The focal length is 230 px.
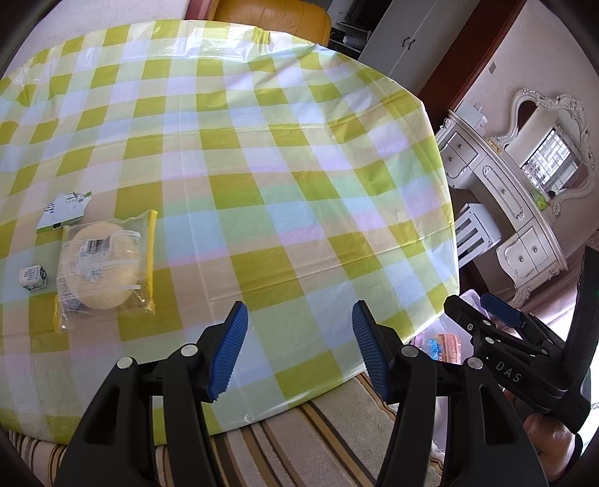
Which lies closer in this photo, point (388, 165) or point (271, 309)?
point (271, 309)

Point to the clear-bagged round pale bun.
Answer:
(99, 268)

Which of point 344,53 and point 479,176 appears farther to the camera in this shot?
point 344,53

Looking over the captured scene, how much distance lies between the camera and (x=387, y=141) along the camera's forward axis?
0.341 meters

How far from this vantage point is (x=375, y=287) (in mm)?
248

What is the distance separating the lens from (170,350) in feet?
0.468

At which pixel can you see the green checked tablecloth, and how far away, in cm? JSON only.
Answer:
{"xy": [262, 169], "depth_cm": 28.7}

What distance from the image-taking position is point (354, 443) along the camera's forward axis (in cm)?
12.1

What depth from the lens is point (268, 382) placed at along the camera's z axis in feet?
0.518

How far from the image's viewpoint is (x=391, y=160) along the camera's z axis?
342mm

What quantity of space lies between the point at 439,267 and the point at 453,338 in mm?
184

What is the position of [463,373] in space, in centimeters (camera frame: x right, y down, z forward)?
(5.8, 4.4, 5.8)

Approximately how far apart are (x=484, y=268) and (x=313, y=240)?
183.7 centimetres

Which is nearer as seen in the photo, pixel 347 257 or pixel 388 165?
pixel 347 257

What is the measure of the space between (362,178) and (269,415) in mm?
342

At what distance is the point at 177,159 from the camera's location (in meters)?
0.245

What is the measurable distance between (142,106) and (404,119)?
0.448m

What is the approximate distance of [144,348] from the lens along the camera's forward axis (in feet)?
0.441

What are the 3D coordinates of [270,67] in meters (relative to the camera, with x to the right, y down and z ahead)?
(-0.062, -0.382, 0.371)
